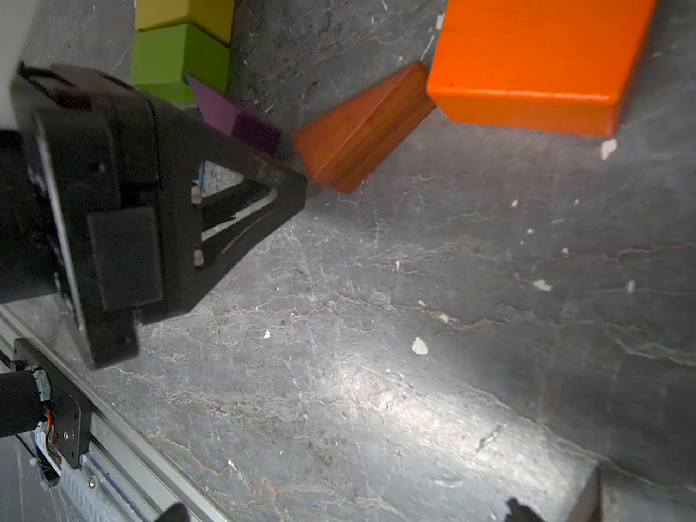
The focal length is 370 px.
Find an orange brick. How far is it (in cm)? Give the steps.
Location: (538, 52)
Edges: (439, 42), (638, 61)
Apparent size = √((638 − 439)² + (61 − 42)²) = 200 px
Physical size ≈ 6.0 cm
Depth = focal length × physical size ÷ apparent size = 370 × 6.0 ÷ 200 = 11.1 cm
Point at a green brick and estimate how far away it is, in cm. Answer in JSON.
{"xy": [175, 50], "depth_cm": 20.9}
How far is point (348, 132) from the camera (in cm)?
15.0
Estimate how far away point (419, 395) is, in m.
0.170
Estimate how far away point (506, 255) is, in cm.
14.6
